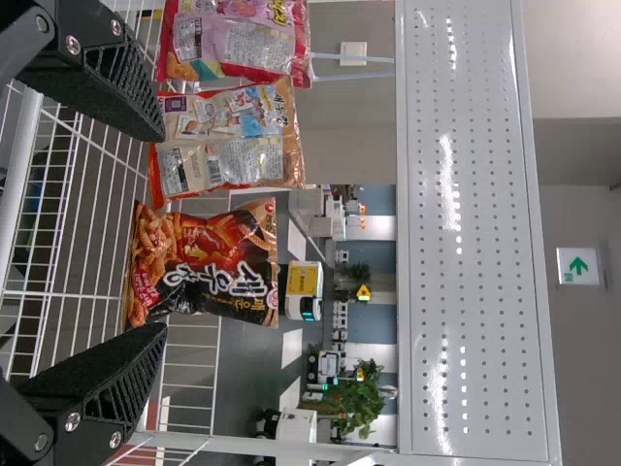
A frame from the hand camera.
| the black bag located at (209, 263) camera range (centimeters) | 47 |
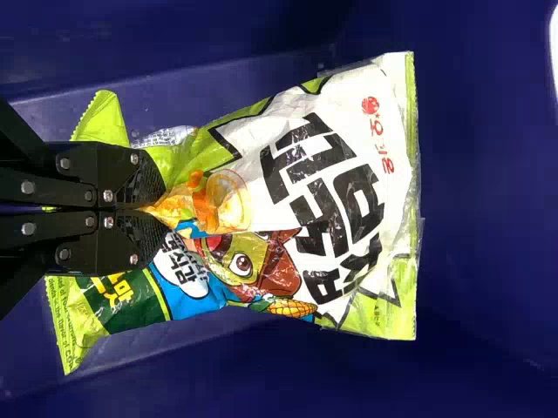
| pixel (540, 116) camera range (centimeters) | 18 |
